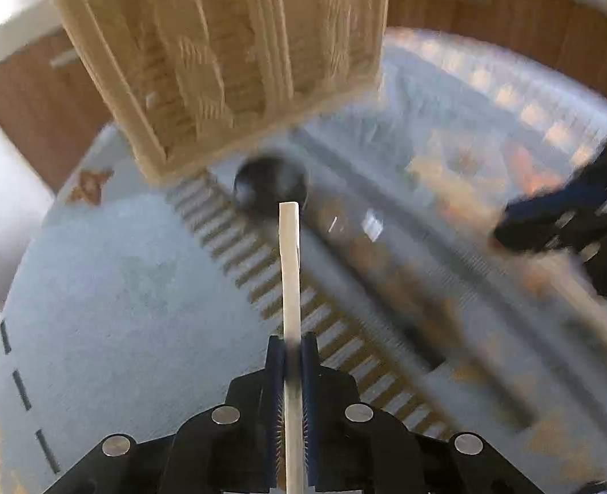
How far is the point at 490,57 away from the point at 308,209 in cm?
25.0

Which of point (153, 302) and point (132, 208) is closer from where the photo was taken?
point (153, 302)

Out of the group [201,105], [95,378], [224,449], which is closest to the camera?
[224,449]

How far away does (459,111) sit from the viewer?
0.225m

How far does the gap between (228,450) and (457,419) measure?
0.358 ft

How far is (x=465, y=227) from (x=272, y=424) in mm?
149

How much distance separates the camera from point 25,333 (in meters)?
0.161

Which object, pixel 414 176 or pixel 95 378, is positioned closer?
pixel 95 378

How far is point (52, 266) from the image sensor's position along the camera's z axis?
0.182 metres

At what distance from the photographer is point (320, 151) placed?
20.9 cm

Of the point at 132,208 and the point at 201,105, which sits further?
the point at 132,208

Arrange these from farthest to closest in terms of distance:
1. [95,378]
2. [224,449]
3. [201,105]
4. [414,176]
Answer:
1. [414,176]
2. [201,105]
3. [95,378]
4. [224,449]

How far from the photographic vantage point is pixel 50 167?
1.556 ft

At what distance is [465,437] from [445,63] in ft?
0.956

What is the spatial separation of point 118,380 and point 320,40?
0.212 metres

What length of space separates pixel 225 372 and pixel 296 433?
5.2cm

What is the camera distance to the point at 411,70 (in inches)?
9.86

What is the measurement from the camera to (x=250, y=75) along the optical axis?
17.4cm

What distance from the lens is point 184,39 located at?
0.451ft

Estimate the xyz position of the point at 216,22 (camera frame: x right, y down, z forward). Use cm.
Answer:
(-4.0, -10.7, 13.8)

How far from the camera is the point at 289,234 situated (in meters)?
0.117

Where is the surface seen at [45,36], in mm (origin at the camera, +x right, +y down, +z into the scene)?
(-320, -270, 291)

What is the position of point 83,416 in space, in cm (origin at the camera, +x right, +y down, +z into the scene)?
(-11.1, 8.5, 13.7)
